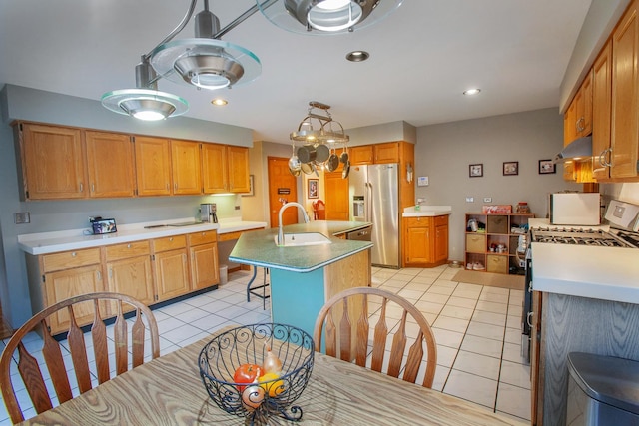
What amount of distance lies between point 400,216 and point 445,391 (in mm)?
3127

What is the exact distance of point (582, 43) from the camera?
2062 mm

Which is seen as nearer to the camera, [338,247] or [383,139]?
[338,247]

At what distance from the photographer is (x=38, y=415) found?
854 mm

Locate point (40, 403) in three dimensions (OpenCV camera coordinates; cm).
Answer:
(-85, 58, 96)

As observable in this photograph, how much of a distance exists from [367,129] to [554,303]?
4.15m

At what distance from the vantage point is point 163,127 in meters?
3.77

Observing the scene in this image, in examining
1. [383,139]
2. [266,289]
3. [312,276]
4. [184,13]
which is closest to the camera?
[184,13]

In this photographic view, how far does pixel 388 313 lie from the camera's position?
3195mm

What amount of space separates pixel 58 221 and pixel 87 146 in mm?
864

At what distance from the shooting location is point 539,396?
132cm

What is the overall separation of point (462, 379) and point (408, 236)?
2.91m

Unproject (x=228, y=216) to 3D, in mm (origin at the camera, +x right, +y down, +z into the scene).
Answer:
(-1445, 63, 4965)

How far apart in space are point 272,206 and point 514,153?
4.17m

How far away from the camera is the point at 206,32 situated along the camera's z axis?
1058mm

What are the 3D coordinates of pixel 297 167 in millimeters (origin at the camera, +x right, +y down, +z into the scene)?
(-243, -497, 3396)

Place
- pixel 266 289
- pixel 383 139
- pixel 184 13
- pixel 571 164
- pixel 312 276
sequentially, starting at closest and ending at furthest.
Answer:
pixel 184 13, pixel 312 276, pixel 571 164, pixel 266 289, pixel 383 139

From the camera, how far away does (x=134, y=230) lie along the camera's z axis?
373 centimetres

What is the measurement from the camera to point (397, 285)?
13.4 feet

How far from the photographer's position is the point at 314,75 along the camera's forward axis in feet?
8.95

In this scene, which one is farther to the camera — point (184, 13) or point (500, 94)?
point (500, 94)

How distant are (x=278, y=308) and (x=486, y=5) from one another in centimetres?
243

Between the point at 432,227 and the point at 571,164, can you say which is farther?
the point at 432,227
